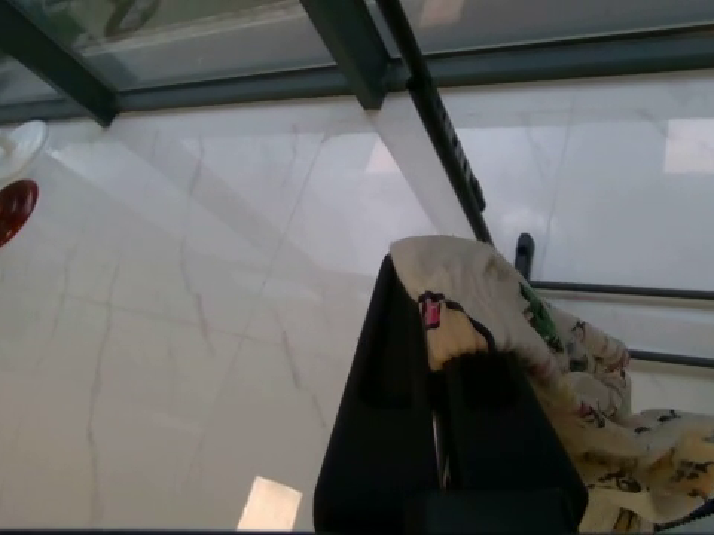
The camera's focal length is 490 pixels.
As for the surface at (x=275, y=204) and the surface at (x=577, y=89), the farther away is the surface at (x=275, y=204).
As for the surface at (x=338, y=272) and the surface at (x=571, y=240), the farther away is the surface at (x=338, y=272).
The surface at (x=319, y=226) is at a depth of 1.5 m.
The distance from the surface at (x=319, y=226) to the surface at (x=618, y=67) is 0.9 m.
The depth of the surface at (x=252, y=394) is 1.3 m.
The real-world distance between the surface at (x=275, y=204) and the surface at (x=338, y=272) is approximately 0.4 m.
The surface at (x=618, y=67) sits 1.2 m from the camera.
